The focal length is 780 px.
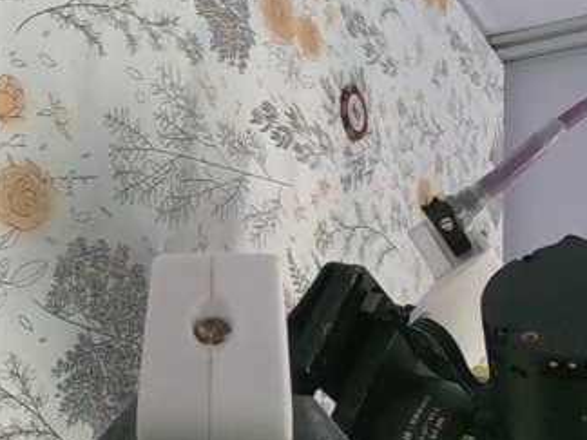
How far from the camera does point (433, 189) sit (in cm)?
73.0

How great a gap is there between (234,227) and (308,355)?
157 millimetres

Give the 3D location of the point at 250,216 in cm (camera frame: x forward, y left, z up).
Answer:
(45.8, 2.5, 0.1)

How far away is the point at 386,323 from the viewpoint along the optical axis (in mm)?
310

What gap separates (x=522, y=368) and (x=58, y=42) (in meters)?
0.237

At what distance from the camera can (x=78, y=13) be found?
35.3 centimetres

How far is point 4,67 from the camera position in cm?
31.3

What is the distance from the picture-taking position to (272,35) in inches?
19.72

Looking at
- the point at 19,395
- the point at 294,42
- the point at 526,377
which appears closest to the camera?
the point at 526,377

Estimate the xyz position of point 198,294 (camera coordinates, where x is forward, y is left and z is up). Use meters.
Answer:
(0.112, 0.014, -0.011)

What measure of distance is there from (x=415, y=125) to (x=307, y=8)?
196 millimetres

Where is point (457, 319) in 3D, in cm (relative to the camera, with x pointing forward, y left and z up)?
(33.7, -7.0, -4.3)

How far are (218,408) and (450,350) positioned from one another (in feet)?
0.797

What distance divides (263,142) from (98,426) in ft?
0.693

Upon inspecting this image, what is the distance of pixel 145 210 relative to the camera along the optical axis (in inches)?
14.91

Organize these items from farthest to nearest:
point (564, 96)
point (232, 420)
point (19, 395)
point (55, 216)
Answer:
point (564, 96)
point (55, 216)
point (19, 395)
point (232, 420)

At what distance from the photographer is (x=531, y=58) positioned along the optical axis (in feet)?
3.221

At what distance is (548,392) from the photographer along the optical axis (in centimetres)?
21.6

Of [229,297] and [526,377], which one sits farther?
[526,377]

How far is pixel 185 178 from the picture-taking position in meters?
0.409

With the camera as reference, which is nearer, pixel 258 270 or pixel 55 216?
pixel 258 270

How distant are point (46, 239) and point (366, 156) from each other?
332 mm

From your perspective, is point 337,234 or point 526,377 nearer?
point 526,377
